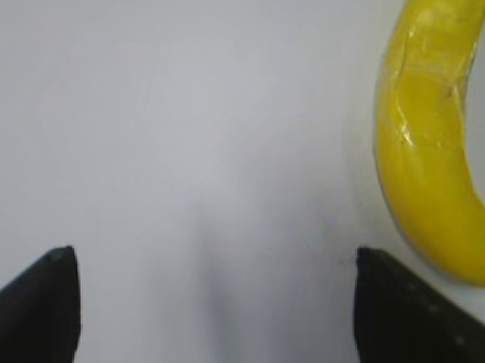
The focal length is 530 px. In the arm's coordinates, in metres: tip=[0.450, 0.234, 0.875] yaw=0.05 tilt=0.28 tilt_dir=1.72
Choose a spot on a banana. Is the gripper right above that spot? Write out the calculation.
Banana: at (436, 205)
Spot straight below the gripper: (219, 204)
Error right in the picture: about 0.079 m
Error up in the picture: about 0.006 m
Picture right, in the arm's axes = (cos(yaw), sin(yaw)) = (cos(0.05), sin(0.05)) = (0.999, 0.050)
Picture up, in the arm's axes = (-sin(yaw), cos(yaw)) = (-0.050, 0.999)
Move = error right * picture right + error up * picture up = 0.079 * (0.999, 0.050) + 0.006 * (-0.050, 0.999) = (0.079, 0.010) m
Goal = tip + move = (0.450, 0.234) + (0.079, 0.010) = (0.529, 0.244) m
Length of the move = sqrt(0.079^2 + 0.010^2) = 0.080 m
Lined up (within 0.02 m)? 0.080 >= 0.02, so no
